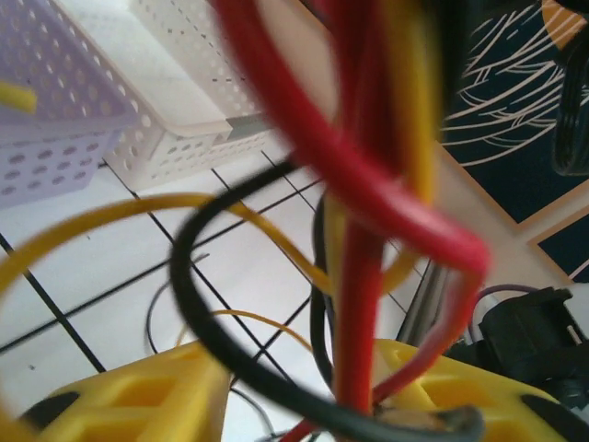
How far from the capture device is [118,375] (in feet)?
0.23

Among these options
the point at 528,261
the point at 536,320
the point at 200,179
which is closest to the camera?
the point at 536,320

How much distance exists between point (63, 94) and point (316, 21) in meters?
0.49

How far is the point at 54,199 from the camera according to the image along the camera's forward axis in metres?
0.26

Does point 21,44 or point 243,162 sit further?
point 243,162

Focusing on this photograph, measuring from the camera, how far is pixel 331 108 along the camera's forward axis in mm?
663

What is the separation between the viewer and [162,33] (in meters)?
0.46

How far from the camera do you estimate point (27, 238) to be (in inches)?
9.00

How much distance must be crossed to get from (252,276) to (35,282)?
0.16 metres

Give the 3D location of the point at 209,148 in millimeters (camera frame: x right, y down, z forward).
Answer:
(-74, -66, 322)

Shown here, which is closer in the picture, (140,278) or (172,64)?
(140,278)

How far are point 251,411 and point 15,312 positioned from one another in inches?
6.18

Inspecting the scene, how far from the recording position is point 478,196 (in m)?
0.60

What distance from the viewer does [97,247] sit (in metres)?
0.25

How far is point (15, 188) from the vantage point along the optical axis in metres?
0.22

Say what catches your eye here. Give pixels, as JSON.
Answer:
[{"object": "black strand", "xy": [318, 318]}]

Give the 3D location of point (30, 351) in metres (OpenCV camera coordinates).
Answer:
(-0.142, 0.069, 0.195)

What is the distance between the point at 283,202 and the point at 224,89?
16.2 centimetres
